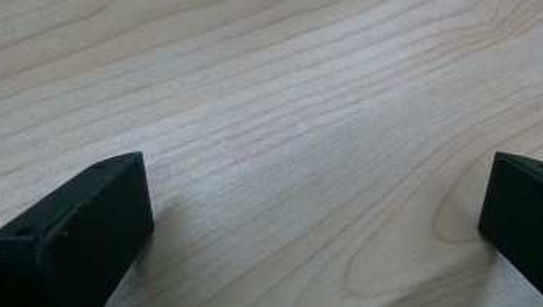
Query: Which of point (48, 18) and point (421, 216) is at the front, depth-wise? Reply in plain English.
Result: Point (421, 216) is closer to the camera.
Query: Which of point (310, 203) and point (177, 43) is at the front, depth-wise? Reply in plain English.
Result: Point (310, 203) is closer to the camera.
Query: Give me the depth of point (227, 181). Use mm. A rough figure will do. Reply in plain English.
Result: About 91mm.
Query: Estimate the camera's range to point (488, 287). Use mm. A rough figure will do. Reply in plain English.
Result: It's about 77mm away.
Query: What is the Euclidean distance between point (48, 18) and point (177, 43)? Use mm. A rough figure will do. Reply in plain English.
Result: ~47mm
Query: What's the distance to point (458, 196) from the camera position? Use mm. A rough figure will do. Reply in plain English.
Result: Depth: 87mm.
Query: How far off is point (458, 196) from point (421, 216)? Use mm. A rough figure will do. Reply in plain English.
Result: Roughly 12mm.
